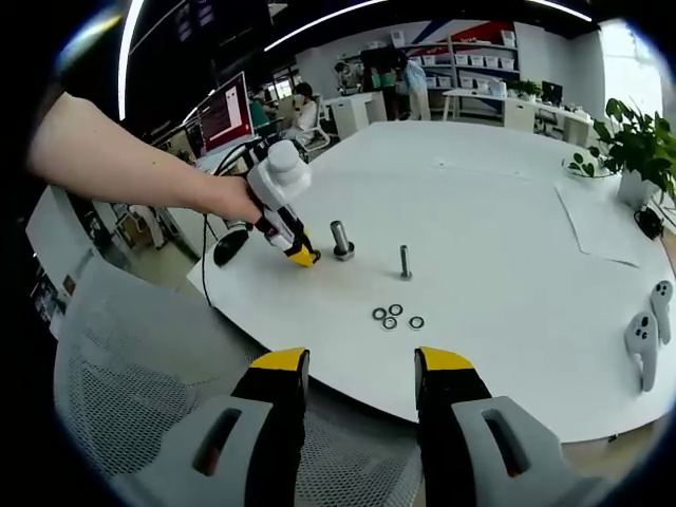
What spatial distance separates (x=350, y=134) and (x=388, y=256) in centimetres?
377.7

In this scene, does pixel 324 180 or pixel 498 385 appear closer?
pixel 498 385

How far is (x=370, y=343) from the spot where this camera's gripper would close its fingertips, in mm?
141

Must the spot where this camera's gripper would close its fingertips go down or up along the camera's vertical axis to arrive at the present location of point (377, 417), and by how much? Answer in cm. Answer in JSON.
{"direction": "down", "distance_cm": 12.1}

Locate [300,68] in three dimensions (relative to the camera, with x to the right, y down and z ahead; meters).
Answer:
(-1.328, -4.596, 4.039)

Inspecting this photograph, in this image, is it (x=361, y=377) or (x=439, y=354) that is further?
(x=361, y=377)

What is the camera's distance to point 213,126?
0.640m

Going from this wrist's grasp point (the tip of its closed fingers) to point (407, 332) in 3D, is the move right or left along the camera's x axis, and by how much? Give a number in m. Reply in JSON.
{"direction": "right", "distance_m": 0.054}

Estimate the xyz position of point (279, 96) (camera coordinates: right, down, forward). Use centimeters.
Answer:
(-185.0, -387.4, 434.2)

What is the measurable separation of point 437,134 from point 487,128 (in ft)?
0.950

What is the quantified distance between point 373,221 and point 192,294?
1.449 feet

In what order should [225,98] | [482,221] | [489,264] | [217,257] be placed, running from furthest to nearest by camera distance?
1. [225,98]
2. [217,257]
3. [482,221]
4. [489,264]

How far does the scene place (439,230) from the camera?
369 millimetres

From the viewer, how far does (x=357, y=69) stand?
3350 millimetres

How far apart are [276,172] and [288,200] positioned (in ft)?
0.139

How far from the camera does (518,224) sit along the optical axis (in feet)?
1.093

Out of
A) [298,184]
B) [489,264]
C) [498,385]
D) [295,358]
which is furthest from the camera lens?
[489,264]

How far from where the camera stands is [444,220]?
0.386 m

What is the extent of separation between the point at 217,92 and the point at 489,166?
0.955 m

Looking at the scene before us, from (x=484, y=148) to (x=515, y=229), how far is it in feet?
1.464

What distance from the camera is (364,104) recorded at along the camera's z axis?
3.382m

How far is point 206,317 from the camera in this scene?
350 millimetres

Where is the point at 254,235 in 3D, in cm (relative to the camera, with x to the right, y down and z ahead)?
(-24.4, -4.2, 50.7)

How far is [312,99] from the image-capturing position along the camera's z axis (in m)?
2.031

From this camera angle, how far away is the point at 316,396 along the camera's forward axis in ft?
0.720

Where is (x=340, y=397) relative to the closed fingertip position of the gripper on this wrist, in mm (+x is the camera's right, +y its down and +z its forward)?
(-26, 110, 87)

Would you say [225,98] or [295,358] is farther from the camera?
[225,98]
